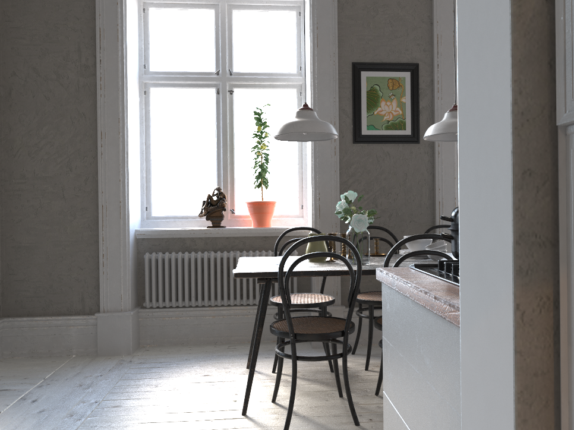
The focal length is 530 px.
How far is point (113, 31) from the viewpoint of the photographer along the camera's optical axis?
388 centimetres

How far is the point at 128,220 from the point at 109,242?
0.21 meters

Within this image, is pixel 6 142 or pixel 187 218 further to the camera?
pixel 187 218

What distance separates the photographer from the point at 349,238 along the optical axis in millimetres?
2885

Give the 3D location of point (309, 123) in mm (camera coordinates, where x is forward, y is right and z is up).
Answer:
(2884, 126, 504)

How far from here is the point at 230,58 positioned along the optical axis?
14.2 feet

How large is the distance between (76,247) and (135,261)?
16.9 inches

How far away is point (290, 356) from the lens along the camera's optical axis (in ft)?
8.27

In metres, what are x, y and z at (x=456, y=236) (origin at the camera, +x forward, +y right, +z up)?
(1.36, 0.44, -0.06)

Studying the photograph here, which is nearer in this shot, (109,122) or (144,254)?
(109,122)

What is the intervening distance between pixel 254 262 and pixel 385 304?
1.75 meters

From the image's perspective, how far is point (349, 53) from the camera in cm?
399

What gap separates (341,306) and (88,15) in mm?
2832

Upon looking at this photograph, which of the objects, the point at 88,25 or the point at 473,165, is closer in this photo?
the point at 473,165

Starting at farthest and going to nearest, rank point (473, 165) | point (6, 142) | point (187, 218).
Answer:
point (187, 218) → point (6, 142) → point (473, 165)

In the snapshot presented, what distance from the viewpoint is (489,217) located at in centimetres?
67

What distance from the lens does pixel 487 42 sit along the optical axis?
67cm

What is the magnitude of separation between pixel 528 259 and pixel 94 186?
372 cm

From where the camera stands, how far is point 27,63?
12.7 ft

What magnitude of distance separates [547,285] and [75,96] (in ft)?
12.8

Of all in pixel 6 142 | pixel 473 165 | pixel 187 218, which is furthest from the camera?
pixel 187 218

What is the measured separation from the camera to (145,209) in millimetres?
4305

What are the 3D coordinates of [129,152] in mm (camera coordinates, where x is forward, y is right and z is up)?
(3952, -1162, 464)
